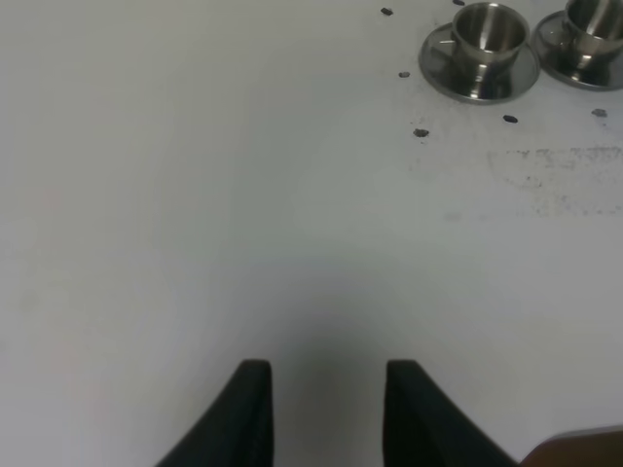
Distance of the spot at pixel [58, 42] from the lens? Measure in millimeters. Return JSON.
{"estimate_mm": 495}

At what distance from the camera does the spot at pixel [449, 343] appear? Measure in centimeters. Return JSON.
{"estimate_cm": 35.3}

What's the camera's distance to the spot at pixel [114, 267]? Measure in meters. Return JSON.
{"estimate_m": 0.374}

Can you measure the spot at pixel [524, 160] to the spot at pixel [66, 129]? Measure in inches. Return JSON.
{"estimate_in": 13.3}

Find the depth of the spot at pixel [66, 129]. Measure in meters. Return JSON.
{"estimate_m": 0.438}

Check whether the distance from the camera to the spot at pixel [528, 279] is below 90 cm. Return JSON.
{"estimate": true}

